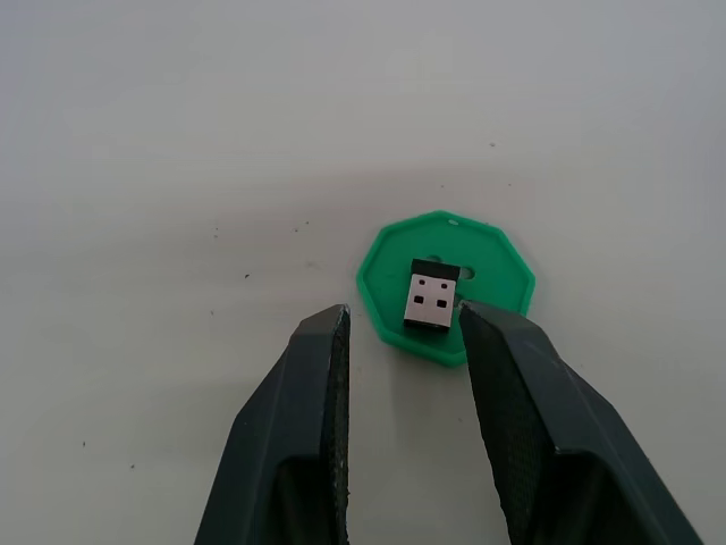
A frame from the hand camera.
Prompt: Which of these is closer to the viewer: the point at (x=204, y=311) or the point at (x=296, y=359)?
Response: point at (x=296, y=359)

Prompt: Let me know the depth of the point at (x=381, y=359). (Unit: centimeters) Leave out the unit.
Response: 11.3

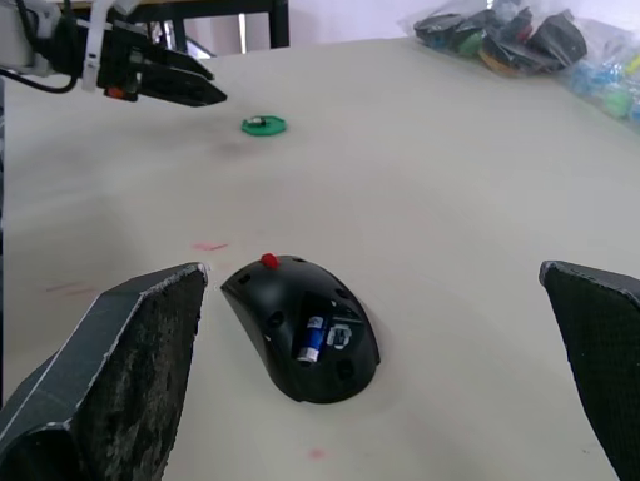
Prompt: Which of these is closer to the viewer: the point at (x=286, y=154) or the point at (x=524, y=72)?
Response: point at (x=286, y=154)

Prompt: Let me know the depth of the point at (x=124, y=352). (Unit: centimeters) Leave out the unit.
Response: 6.6

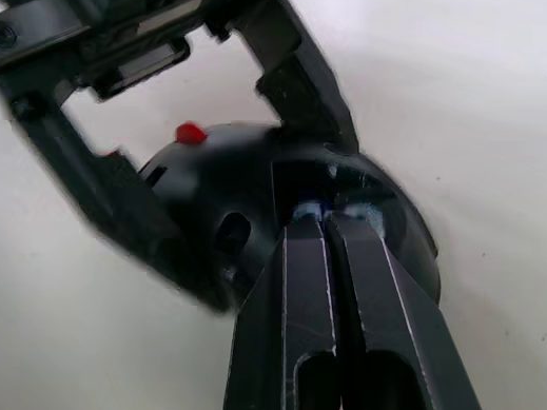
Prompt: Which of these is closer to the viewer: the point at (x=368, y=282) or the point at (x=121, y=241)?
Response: point at (x=368, y=282)

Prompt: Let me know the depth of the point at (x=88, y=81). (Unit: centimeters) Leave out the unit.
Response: 10.8

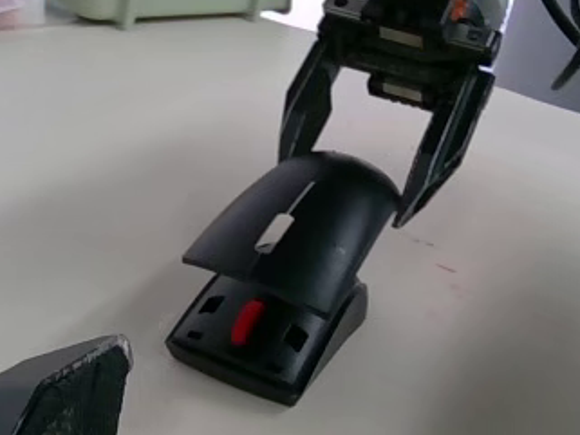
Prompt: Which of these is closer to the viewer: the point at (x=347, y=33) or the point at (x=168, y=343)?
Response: point at (x=168, y=343)

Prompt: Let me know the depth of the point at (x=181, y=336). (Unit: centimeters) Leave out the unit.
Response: 26.7

